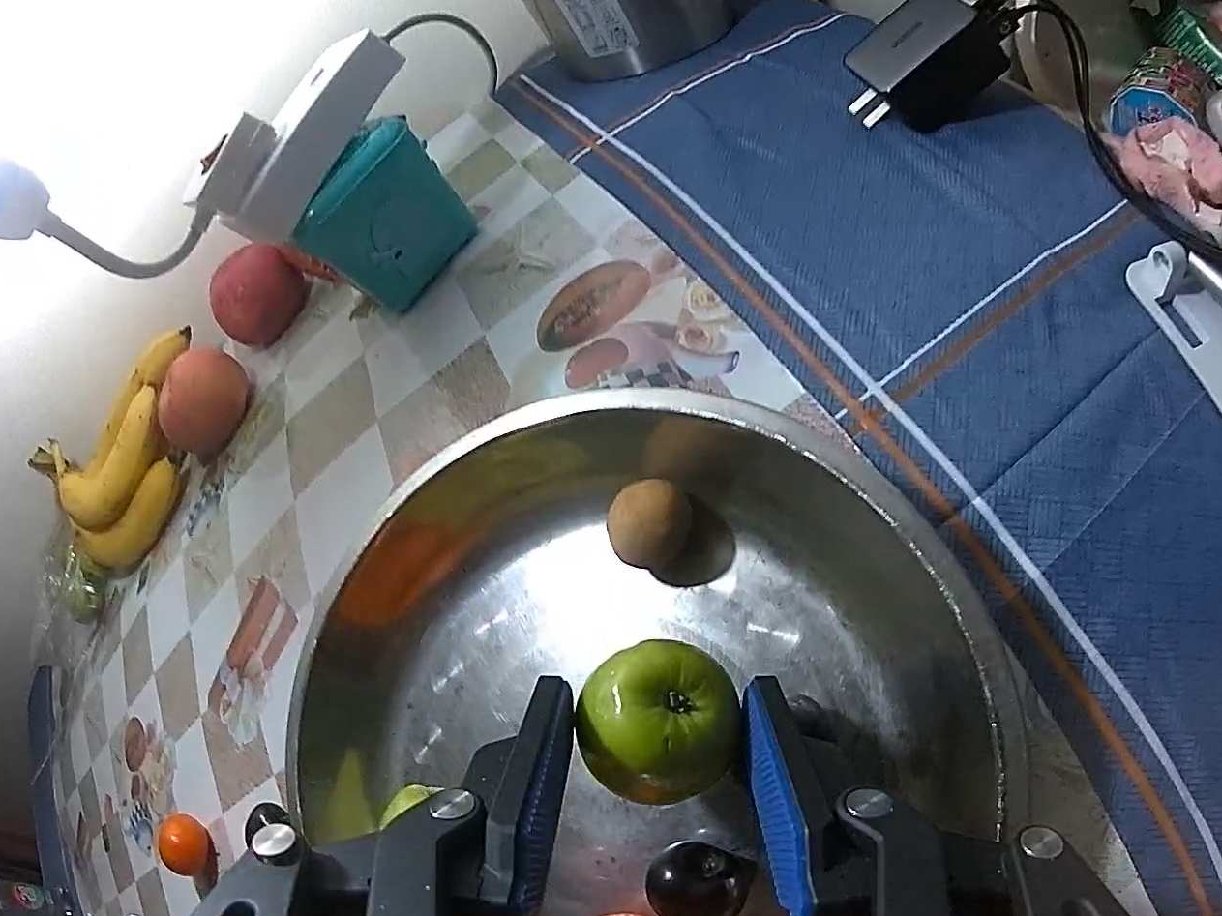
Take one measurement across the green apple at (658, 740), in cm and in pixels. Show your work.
Physical span ≈ 3.5 cm
Endpoints: (658, 639), (658, 805)
Span in pixels = 805 - 639 = 166 px
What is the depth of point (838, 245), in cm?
20.0
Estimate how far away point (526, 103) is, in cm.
32.9
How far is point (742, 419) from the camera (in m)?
0.154
